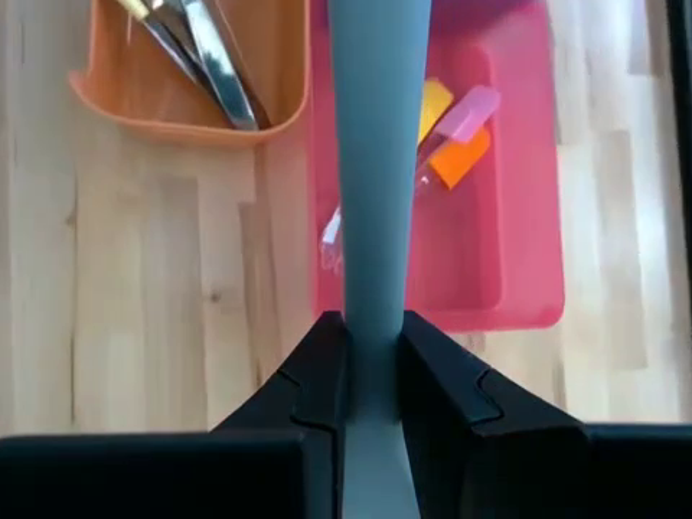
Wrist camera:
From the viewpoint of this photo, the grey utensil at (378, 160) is 8.1 cm away.
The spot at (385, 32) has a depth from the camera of 7.2 cm.
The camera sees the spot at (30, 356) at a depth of 32.8 cm.
